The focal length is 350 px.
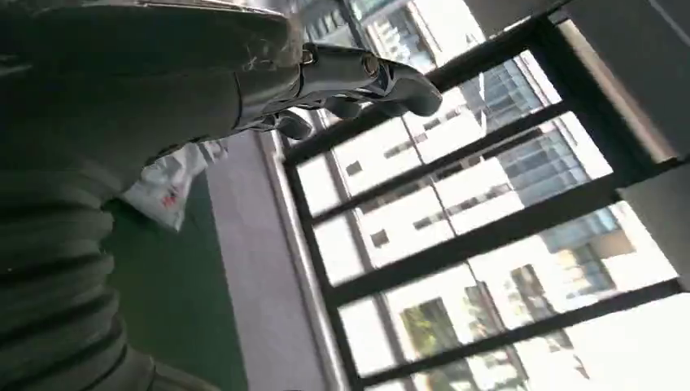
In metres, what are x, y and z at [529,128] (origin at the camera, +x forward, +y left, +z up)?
(1.933, -0.993, 0.384)

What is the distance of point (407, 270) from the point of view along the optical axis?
2198 mm

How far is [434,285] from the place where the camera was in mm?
2154

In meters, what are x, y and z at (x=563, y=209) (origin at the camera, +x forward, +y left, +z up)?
(1.825, -1.120, -0.068)

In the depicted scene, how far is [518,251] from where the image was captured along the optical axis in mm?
1948

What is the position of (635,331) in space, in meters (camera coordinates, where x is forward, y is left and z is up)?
(1.688, -1.392, -0.663)

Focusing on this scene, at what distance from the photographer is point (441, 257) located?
2110 mm

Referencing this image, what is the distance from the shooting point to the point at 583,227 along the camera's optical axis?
181.2 centimetres

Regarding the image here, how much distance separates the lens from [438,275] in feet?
7.04

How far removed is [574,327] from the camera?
1802 millimetres

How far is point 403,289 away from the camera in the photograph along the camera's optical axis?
2228 mm

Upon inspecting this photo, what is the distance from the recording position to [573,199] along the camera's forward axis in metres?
1.81
